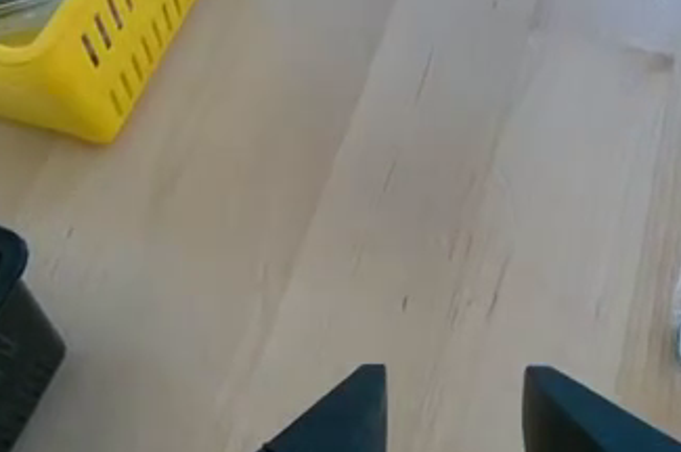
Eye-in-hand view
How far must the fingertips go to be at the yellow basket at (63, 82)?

Something like 13.7 cm.

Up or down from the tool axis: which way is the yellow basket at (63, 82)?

It's up in the gripper's frame.

